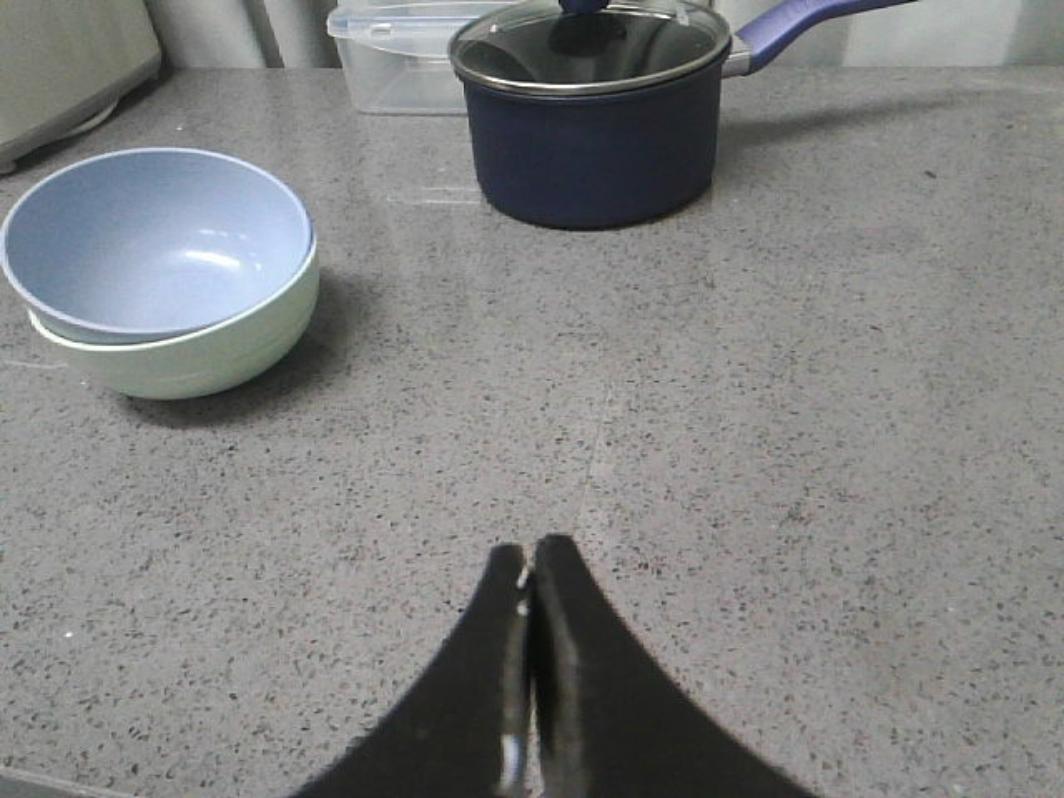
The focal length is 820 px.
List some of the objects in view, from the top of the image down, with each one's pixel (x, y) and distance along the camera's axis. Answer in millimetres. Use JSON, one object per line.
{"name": "clear plastic container", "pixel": [393, 57], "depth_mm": 635}
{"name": "dark blue pot", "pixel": [627, 157], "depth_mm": 469}
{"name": "light blue bowl", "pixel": [128, 246], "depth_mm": 427}
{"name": "light green bowl", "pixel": [226, 354], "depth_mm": 366}

